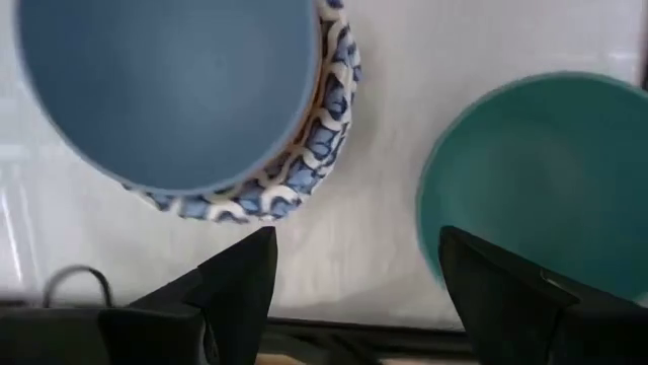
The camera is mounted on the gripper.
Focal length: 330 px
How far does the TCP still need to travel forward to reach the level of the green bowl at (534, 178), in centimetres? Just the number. 9.5
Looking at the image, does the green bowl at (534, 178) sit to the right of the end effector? yes
